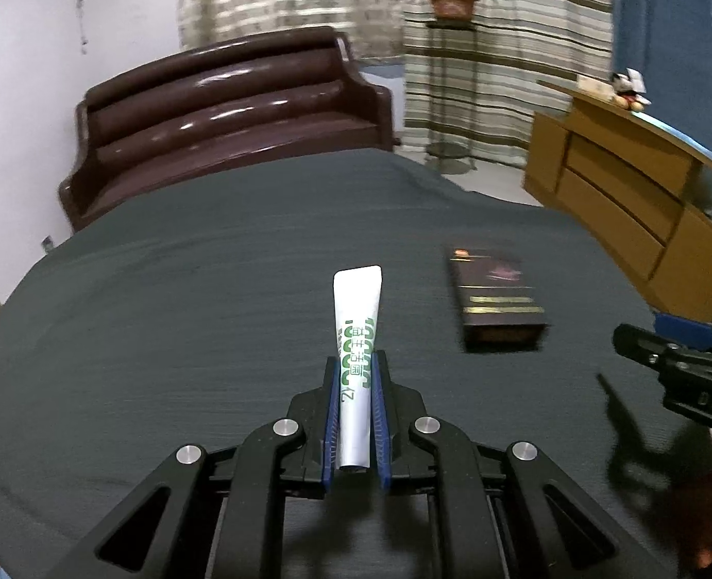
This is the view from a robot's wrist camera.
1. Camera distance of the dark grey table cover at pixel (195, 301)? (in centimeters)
Approximately 22.8 centimeters.
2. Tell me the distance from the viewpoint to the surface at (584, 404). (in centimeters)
Approximately 14.5 centimeters.
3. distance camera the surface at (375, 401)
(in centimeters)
The depth is 9.6 centimeters.
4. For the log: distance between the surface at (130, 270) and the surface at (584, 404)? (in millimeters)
My estimate is 400 millimeters.
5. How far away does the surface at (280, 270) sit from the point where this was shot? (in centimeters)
About 25.2 centimeters.
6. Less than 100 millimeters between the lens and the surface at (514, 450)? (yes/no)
Yes.
